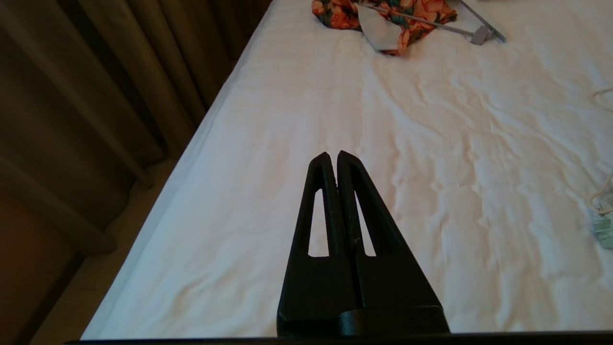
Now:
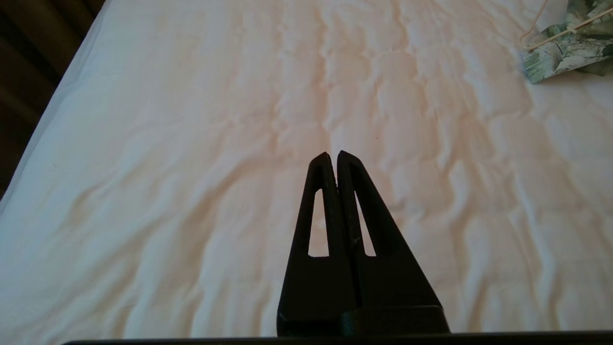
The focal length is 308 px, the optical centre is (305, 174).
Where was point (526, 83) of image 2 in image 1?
[596, 244]
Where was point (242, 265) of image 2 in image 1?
out of view
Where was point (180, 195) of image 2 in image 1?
[260, 306]
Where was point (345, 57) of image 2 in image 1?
[414, 189]
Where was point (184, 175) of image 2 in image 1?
[265, 287]
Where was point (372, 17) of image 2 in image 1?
[442, 150]
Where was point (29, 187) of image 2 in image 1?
[146, 273]
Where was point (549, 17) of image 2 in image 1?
out of view
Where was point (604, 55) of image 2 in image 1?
out of view
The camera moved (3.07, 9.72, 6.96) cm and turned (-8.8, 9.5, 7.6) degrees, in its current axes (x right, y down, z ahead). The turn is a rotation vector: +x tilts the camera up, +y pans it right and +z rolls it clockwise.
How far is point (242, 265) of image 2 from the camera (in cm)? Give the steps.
Same point in image 1: out of view, so can't triangulate
Depth ≈ 28.9 cm
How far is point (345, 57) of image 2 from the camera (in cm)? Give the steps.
Same point in image 1: (414, 189)
Lens distortion: small
Without the rotation = (414, 189) rotated by (8.8, -9.5, -7.6) degrees = (358, 131)
Disparity in y = 131 − 57 = 74 px
Pixels from centre = 131 − 174 = -43 px
Depth = (focal length × move down − pixels from centre × move ahead) ÷ disparity = (308 × 9.72 − (-43) × 6.96) ÷ 74 = (2993.76 − (-299.28)) ÷ 74 = 3293.04 ÷ 74 = 44.5 cm
